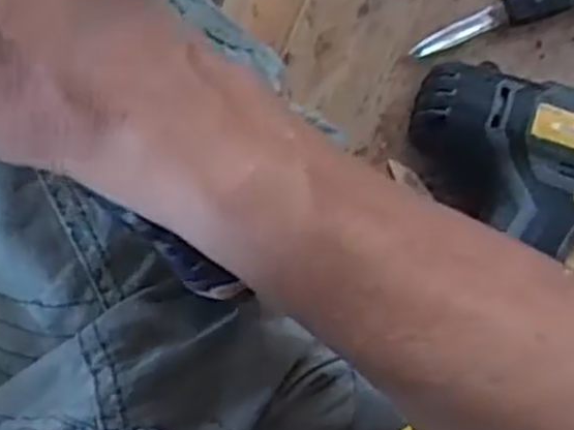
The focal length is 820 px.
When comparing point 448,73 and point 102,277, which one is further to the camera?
point 448,73

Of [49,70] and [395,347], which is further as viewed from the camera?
[395,347]

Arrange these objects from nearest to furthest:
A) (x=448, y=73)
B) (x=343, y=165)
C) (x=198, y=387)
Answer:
(x=343, y=165)
(x=198, y=387)
(x=448, y=73)

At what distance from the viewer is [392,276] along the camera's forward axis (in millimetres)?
219

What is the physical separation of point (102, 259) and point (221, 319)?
0.163 feet

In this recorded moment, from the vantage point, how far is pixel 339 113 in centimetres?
45.6

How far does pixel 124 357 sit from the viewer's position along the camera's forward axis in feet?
0.961

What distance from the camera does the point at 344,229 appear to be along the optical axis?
21.2 cm

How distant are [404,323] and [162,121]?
0.275ft

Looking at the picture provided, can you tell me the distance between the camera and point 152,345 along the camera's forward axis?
294 mm

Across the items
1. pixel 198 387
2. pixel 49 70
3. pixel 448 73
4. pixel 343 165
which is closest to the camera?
pixel 49 70

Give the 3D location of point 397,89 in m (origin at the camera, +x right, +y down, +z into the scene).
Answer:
(0.059, -0.067, 0.459)

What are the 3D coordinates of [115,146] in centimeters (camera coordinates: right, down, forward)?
(-4.3, -1.7, 20.4)

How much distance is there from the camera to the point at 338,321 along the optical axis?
0.222 m

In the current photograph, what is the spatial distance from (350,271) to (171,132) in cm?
5.8

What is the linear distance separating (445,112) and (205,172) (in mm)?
239

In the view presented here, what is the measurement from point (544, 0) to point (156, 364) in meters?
0.296

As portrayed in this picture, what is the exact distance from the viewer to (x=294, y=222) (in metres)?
0.211

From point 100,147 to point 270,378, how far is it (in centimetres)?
13.5

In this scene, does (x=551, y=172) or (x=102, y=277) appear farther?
(x=551, y=172)

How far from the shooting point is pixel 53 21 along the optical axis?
0.195 metres

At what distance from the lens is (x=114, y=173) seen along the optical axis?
0.207 m

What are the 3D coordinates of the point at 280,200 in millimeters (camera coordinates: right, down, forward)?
(-2, -4, 210)
